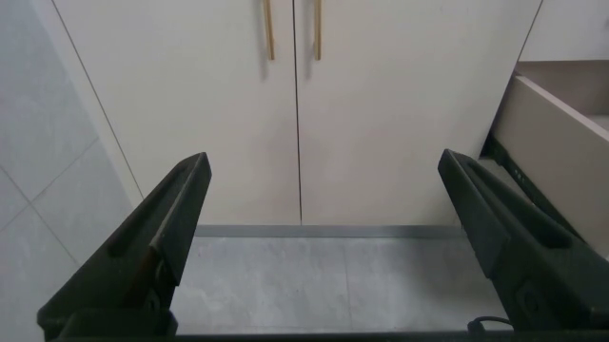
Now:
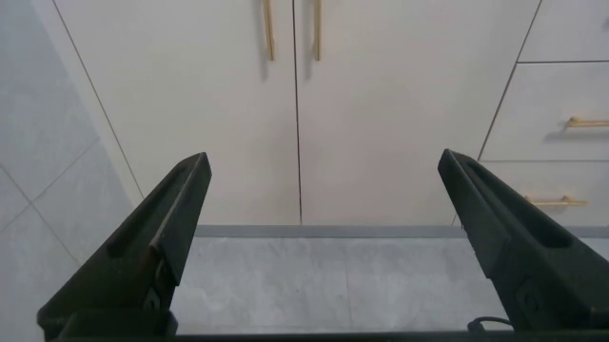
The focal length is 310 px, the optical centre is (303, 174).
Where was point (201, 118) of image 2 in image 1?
[200, 118]
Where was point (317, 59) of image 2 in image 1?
[317, 58]
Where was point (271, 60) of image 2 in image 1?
[271, 59]
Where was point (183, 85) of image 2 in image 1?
[182, 84]
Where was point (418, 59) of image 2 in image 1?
[418, 58]
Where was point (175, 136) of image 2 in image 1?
[175, 136]
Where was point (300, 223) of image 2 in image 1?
[300, 223]
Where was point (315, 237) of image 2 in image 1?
[315, 237]
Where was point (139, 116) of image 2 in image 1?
[138, 116]
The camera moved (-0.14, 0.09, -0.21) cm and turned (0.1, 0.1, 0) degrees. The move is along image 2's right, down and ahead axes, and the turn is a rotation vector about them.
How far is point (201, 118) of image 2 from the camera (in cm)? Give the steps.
In image 1: (200, 118)
Lens distortion: small
With the camera's turn undone = (200, 118) rotated by (-0.1, -0.1, 0) degrees = (199, 119)
Shift in x = 199 - 201 = -2 px, too small to triangulate
Estimated depth ≈ 65.0 cm
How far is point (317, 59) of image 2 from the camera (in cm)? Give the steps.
In image 1: (317, 58)
Lens distortion: small
With the camera's turn undone = (317, 58) rotated by (-0.1, -0.1, 0) degrees = (316, 59)
Shift in x = 316 - 317 = -1 px, too small to triangulate
Estimated depth ≈ 55.4 cm
